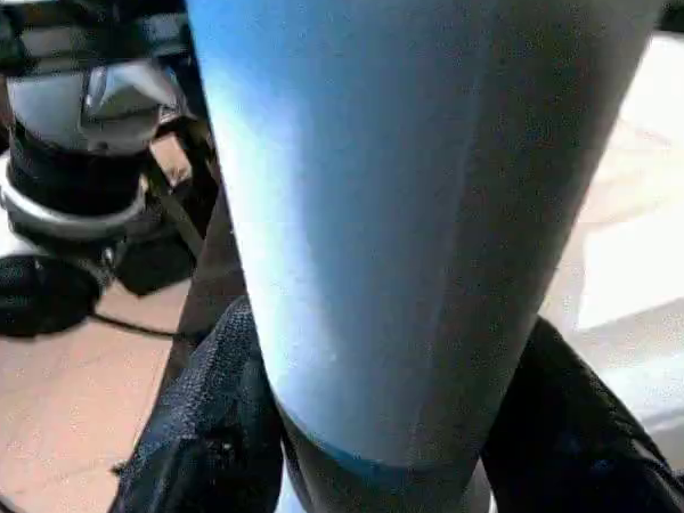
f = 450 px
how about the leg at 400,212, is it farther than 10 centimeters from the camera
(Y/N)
N

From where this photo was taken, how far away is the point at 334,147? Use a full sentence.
In this image, the depth of the point at 334,147 is roughly 4.2 centimeters.

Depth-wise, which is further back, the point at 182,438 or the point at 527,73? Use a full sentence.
Of the pair the point at 182,438 and the point at 527,73, the one farther out is the point at 182,438.

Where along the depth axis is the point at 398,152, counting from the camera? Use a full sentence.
The point at 398,152 lies at roughly 4.1 centimeters from the camera.

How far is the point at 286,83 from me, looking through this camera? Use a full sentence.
In camera coordinates, the point at 286,83 has a depth of 4.0 centimeters.

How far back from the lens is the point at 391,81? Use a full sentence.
The range from the camera to the point at 391,81 is 3.7 centimeters.

